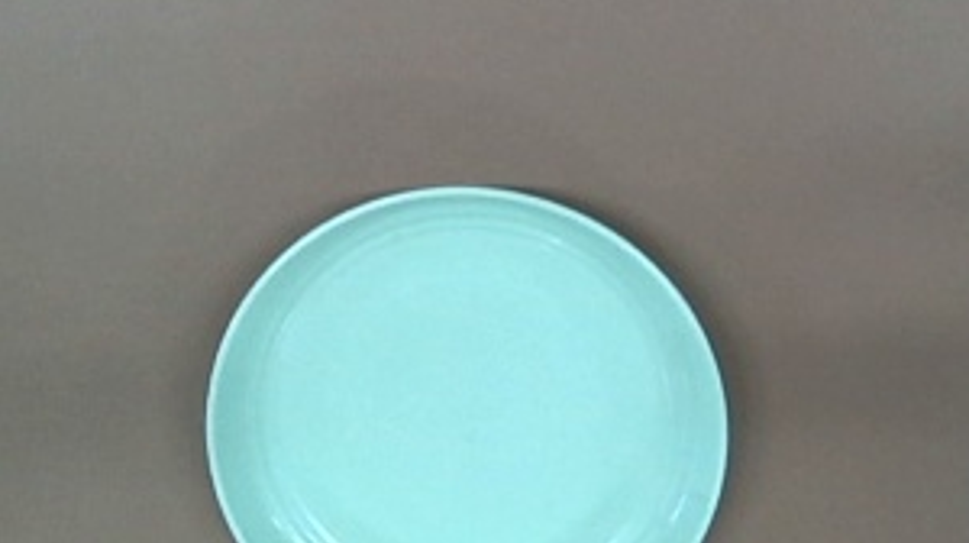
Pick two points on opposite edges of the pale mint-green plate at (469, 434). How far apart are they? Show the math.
Actual span ≈ 19.8 cm
Edges: (208, 431), (725, 431)
Span in the image = 725 − 208 = 517 px
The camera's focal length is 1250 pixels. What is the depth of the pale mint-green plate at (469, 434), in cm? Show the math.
Depth = focal length × actual span ÷ span in the image = 1250 × 19.8 ÷ 517 = 47.9 cm
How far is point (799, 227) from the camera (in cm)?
47.9
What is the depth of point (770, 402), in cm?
49.4
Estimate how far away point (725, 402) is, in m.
0.493
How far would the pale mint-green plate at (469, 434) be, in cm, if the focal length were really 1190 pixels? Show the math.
Depth = focal length × actual span ÷ span in the image = 1190 × 19.8 ÷ 517 = 45.6 cm
